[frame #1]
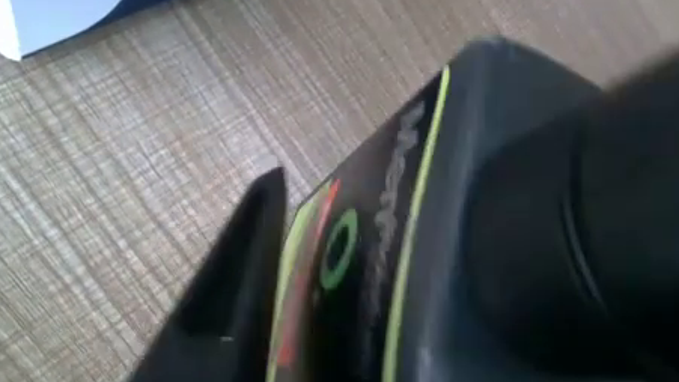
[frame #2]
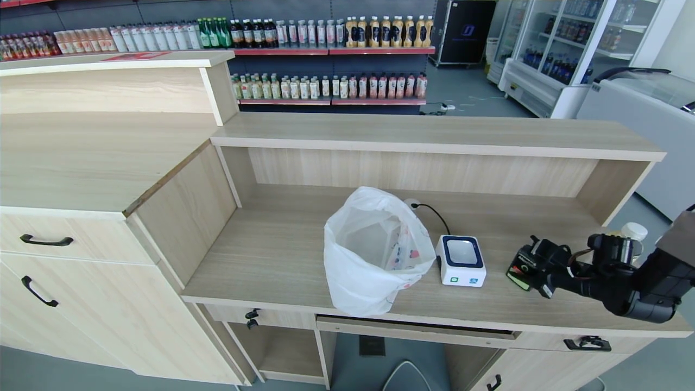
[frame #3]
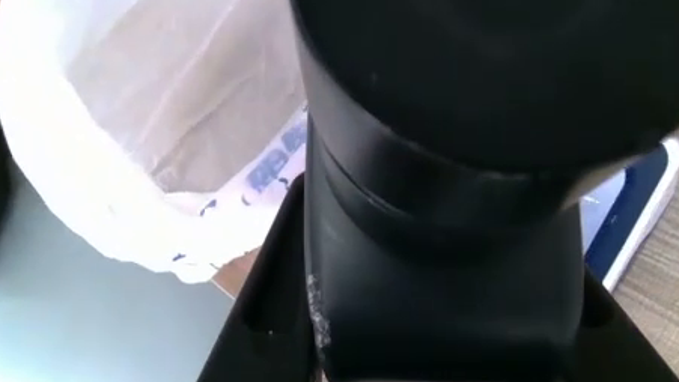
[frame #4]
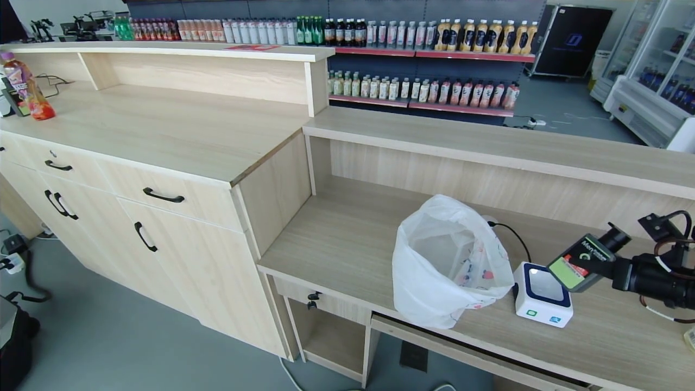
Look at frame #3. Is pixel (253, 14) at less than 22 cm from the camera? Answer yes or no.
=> no
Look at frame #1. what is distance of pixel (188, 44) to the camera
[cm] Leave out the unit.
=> 15.7
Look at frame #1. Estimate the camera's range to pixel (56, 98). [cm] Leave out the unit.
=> 13.9
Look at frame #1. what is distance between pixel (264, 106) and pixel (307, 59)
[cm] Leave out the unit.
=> 2.4
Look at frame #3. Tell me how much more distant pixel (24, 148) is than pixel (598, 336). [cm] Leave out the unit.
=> 23.2
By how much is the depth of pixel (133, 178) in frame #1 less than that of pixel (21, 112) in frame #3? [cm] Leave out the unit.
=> 18.4
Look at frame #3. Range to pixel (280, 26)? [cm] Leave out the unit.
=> 39.9
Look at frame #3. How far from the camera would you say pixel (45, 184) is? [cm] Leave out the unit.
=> 31.3
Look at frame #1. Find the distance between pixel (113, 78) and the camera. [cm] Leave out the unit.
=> 14.7
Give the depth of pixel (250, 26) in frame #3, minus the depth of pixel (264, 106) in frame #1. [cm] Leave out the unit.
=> 24.4
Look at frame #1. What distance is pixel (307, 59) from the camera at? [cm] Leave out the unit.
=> 17.2
